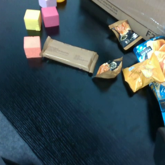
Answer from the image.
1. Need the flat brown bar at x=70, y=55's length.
13.4cm.
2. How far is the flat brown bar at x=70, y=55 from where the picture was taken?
49.8cm.
